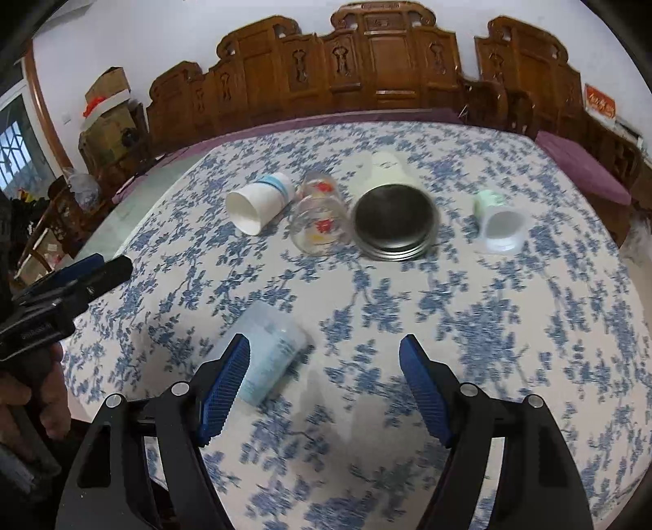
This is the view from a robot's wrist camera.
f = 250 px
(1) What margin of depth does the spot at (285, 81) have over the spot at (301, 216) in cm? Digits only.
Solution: 78.8
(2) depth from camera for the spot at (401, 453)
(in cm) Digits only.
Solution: 14.5
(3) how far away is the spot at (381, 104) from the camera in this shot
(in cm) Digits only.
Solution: 101.9
